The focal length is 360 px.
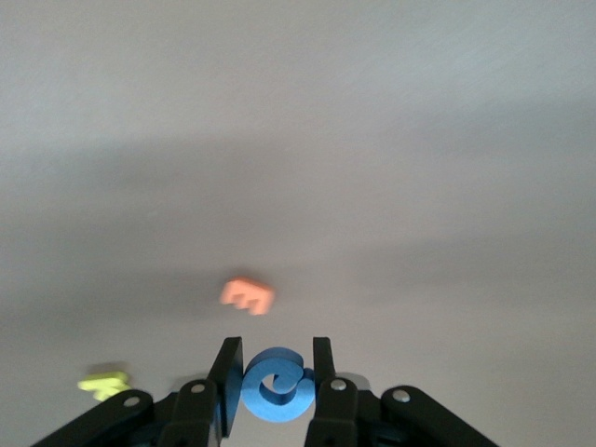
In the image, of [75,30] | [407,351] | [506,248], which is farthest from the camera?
[407,351]

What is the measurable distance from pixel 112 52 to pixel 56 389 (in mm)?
268

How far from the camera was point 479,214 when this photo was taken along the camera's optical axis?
254mm

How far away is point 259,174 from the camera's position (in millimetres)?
245

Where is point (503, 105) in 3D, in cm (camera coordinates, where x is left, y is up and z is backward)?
(-13.2, 7.8, -23.3)

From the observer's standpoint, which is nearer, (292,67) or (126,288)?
(292,67)

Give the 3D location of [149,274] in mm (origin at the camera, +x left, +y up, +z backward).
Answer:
(111, -36, -265)

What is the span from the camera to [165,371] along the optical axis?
29.0cm

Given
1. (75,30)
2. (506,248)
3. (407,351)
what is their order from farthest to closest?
(407,351) > (506,248) > (75,30)

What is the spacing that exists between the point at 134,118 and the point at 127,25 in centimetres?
5.5

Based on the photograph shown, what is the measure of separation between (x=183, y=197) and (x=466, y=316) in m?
0.23

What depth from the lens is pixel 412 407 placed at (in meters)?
0.10

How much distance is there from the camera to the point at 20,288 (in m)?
0.27

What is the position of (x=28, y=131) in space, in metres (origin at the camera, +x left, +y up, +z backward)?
(0.179, 0.062, -0.236)

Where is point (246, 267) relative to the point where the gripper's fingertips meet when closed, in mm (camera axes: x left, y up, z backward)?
(29, 28, -101)

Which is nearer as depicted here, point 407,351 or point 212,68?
point 212,68

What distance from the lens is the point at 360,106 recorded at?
23.3 cm

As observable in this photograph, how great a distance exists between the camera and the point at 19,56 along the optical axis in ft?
0.73

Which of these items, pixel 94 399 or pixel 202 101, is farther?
pixel 94 399

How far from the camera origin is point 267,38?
0.22 meters

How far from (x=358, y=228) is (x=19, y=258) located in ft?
0.82

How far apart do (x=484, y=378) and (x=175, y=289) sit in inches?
10.18

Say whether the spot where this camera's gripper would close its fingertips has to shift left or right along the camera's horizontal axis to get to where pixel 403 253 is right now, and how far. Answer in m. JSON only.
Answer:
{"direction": "right", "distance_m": 0.086}

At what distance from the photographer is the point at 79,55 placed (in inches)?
8.77

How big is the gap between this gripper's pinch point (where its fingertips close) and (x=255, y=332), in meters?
0.12

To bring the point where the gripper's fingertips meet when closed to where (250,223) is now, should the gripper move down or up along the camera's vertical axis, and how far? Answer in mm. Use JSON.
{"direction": "up", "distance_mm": 60}

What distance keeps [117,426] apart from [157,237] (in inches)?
6.85
